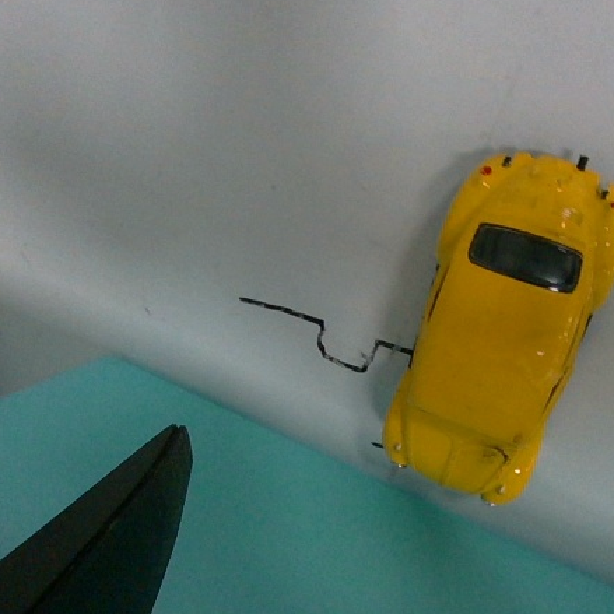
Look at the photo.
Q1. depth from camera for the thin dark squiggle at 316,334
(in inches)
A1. ~7.6 inches.

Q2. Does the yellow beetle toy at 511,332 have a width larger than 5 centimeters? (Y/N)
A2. N.

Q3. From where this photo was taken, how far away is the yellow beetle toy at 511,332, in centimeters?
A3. ~13.3 centimeters.

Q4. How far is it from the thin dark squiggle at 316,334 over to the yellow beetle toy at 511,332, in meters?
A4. ~0.079 meters.

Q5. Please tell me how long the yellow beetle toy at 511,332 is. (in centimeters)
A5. ~9.5 centimeters.

